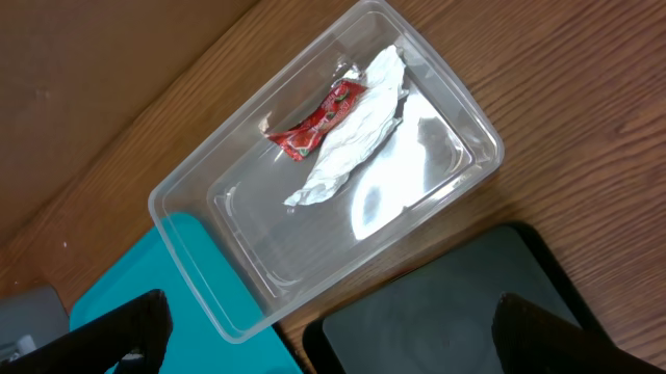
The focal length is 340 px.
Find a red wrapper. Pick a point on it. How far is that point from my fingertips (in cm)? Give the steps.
Where the fingertips would meet: at (329, 309), depth ≈ 9.5 cm
Red wrapper: at (297, 140), depth ≈ 39.3 cm
Ahead = object depth - fingertip depth = 39.3 - 9.5 = 29.8 cm
Right of the fingertips ≈ -3.8 cm
Down from the fingertips ≈ -8.7 cm
Total distance = √(ahead² + right² + down²) = √(29.8² + (-3.8)² + (-8.7)²) = 31.3 cm
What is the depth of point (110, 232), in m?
0.52
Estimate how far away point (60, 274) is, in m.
0.55
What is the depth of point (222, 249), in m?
0.44
